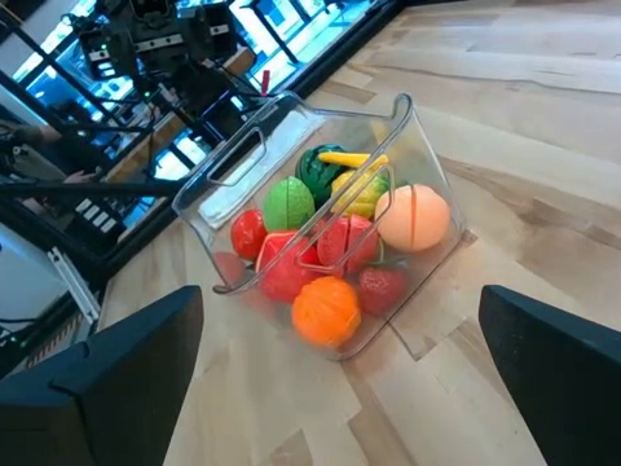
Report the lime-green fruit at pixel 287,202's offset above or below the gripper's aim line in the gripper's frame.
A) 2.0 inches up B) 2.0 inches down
B
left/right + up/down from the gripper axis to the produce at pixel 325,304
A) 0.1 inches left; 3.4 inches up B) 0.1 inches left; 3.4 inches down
B
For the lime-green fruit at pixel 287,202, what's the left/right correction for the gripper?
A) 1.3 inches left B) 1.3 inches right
A
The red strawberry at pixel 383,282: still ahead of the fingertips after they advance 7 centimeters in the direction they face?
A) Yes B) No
A
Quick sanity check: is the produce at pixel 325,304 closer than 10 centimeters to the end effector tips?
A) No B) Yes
A
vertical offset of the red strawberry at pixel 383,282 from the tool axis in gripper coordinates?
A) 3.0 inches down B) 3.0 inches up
A
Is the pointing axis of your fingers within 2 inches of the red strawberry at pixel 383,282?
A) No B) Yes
A
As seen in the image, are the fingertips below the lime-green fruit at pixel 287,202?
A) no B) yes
B
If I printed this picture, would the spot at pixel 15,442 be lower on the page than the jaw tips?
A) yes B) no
A
